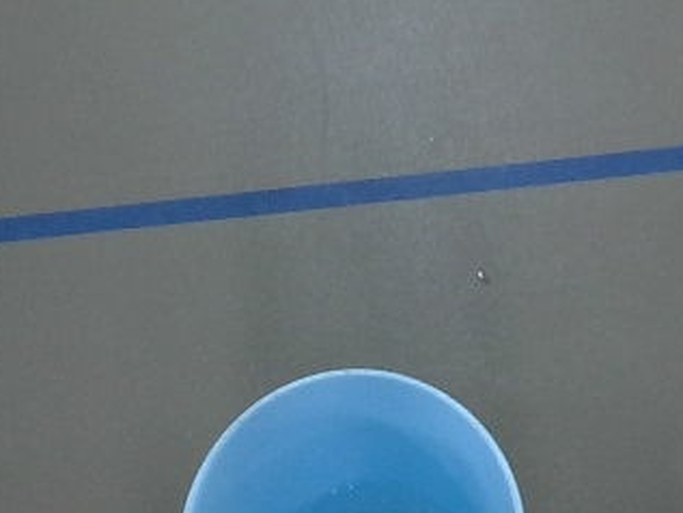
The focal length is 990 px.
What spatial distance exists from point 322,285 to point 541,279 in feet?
0.244

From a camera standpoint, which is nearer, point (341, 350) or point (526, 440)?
point (526, 440)

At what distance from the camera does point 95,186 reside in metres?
0.366

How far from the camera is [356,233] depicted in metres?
0.346

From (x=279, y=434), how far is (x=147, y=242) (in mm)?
128

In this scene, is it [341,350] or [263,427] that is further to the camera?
[341,350]

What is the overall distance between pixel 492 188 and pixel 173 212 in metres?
0.113

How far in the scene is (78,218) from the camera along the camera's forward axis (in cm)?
36.1

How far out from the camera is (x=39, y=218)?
363 mm

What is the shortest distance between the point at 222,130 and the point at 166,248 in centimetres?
5.1

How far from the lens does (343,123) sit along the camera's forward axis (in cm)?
36.7

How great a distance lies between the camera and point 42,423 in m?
0.328

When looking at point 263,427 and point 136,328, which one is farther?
point 136,328

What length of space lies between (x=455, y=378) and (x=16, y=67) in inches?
8.29

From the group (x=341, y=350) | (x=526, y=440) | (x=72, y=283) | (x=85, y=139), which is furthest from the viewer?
(x=85, y=139)

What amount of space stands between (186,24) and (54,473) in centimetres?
17.8

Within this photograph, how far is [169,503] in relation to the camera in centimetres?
31.2

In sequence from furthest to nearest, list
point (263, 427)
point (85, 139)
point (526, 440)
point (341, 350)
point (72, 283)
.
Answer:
point (85, 139)
point (72, 283)
point (341, 350)
point (526, 440)
point (263, 427)

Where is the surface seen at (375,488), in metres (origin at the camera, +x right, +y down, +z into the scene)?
(0.010, 0.068, 0.290)

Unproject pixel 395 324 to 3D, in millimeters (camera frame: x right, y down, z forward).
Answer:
(18, 23, 330)

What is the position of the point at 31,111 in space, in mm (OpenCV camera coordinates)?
(-116, -55, 384)

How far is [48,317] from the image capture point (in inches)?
13.58

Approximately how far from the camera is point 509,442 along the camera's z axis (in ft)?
1.010
